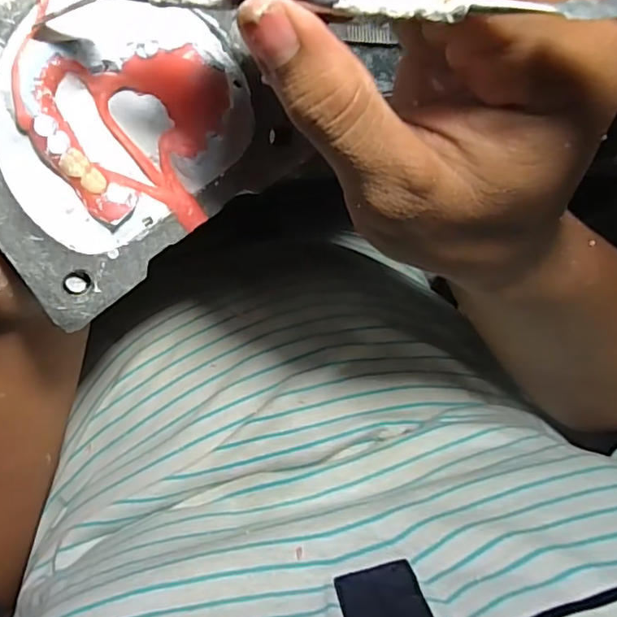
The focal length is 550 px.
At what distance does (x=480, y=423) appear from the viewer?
1.006 feet

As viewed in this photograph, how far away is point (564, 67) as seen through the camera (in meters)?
0.133

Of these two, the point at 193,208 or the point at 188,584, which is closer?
the point at 193,208

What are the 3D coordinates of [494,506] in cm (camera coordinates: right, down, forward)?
(7.1, 7.6, 25.9)

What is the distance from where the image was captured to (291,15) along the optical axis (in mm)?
126

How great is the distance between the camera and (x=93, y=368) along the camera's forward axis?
0.317 m

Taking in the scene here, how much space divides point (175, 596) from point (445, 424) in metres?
0.149

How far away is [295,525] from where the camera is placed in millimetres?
258

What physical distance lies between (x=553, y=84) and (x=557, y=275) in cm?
10.0

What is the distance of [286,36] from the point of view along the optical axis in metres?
0.129

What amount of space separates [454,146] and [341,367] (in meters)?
0.173

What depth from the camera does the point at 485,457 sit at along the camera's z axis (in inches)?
11.32

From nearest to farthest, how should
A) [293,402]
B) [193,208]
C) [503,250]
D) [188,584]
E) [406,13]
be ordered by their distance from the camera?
1. [406,13]
2. [503,250]
3. [193,208]
4. [188,584]
5. [293,402]

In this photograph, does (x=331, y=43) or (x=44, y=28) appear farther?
(x=44, y=28)

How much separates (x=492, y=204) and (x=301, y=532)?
16.4 centimetres

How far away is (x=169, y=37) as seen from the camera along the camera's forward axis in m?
0.182

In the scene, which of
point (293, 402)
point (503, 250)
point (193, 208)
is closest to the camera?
point (503, 250)

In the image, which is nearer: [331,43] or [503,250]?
[331,43]

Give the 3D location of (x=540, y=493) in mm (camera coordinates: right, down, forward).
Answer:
(90, 71, 264)

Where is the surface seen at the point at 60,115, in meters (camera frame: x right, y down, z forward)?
(-0.089, -0.069, 0.178)

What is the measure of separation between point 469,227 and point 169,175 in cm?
10.9

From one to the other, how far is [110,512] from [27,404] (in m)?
0.069

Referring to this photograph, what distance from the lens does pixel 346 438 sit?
29.3cm
